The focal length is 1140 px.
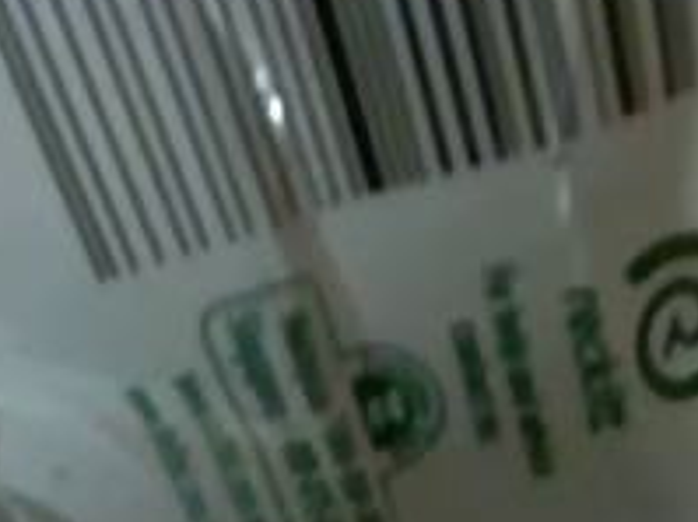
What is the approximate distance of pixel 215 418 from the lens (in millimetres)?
54

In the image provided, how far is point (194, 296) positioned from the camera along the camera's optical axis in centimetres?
5.1

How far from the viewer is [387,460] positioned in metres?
0.06

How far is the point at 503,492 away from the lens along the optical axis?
0.185 ft

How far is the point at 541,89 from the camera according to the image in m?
0.05

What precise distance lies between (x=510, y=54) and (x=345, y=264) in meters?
0.01

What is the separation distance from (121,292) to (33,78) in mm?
10

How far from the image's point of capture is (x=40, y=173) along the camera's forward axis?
49 mm

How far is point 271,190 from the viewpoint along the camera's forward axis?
49 mm

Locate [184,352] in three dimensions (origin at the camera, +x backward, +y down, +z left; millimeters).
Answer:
(-52, 4, 8)

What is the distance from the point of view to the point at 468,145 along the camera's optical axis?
49 millimetres

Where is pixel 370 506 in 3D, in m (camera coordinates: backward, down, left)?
(-0.056, 0.012, -0.001)

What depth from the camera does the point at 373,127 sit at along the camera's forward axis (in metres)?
0.05

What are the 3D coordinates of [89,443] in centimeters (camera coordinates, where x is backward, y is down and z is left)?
(-5.4, 0.9, 1.2)
